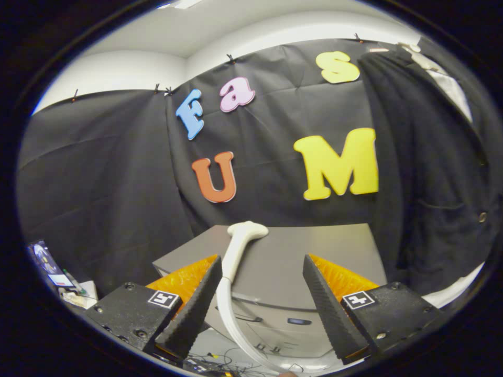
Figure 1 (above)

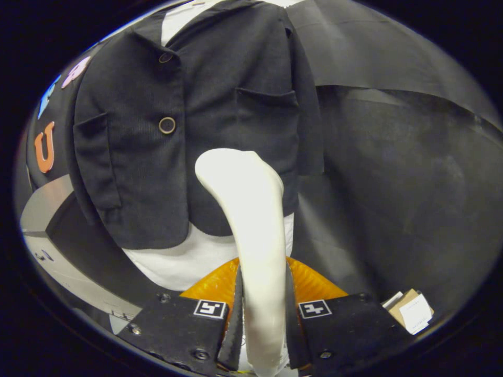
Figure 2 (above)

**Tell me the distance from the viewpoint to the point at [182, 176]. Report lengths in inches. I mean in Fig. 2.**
8.1 in or so.

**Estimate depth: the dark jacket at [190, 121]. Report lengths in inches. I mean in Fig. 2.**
It's roughly 7.2 in from the lens.

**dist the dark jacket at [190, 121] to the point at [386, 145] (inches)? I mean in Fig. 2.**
It comes to 17.3 in.

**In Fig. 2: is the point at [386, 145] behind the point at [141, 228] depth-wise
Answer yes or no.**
Yes

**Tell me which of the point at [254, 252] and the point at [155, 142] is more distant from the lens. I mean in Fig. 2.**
The point at [155, 142] is deeper.

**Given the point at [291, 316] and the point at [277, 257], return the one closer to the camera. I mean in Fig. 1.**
That would be the point at [291, 316].

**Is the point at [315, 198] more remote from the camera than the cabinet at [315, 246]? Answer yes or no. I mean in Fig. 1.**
Yes

